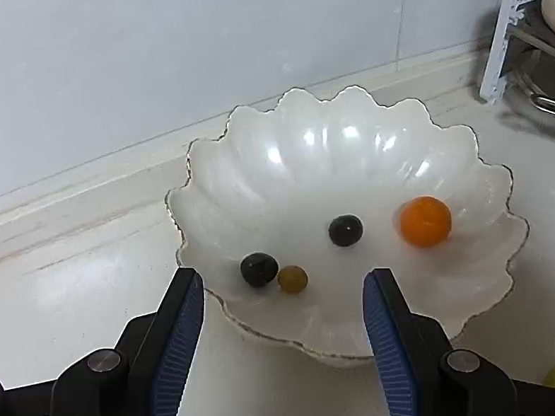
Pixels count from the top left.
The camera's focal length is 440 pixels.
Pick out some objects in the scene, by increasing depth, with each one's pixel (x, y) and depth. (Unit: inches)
blueberry: [258, 269]; 12.9 in
orange fruit: [425, 221]; 13.7 in
blueberry: [345, 230]; 14.0 in
white scalloped bowl: [320, 187]; 16.6 in

